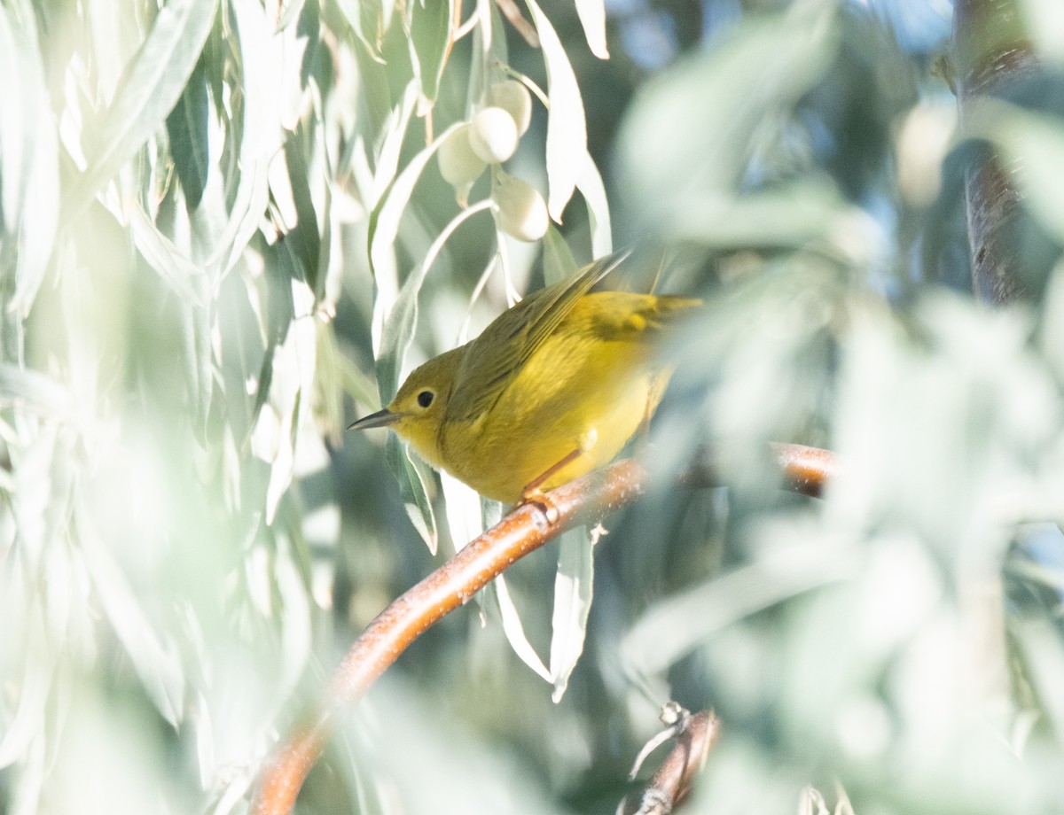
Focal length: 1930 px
Operator: is the camera less than 20 cm away from the narrow green leaf seen at (411,283)
(Y/N)
Robot: N
Operator: From the camera, how far is the white oval berry seen at (520,209), in centimetres?
Robot: 41.8 cm
Operator: What's the camera depth reading for pixel (109,470), in centimetres?
Robot: 45.4 cm
Operator: camera to pixel (904,665) distance pls
Measure in centimetres.
Robot: 32.6 cm
Operator: Estimate depth: pixel (52,663). Measure in centimetres.
Robot: 44.2 cm
Operator: Pixel (216,678) — depth, in centimetres?
Robot: 43.5 cm
Operator: How far is the narrow green leaf seen at (411,283) located from the white oval berry seen at (520,209), in centimetres?
Robot: 2.9 cm
